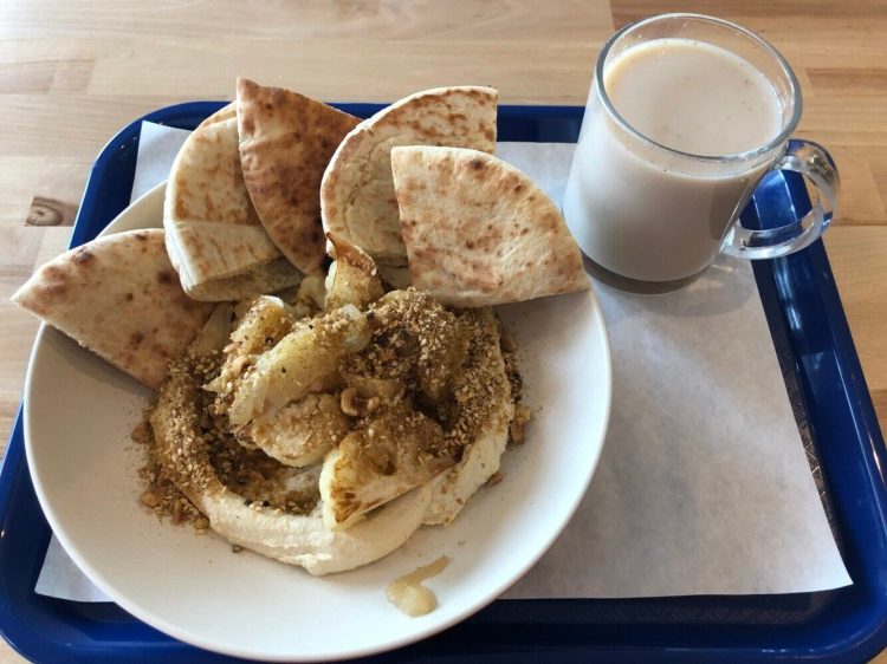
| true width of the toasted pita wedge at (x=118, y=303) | 0.07 meters |
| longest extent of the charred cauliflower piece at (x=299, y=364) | 0.06 meters |
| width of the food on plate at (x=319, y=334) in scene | 0.21 meters |
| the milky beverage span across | 0.08 meters |
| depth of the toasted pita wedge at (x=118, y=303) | 0.43 meters |
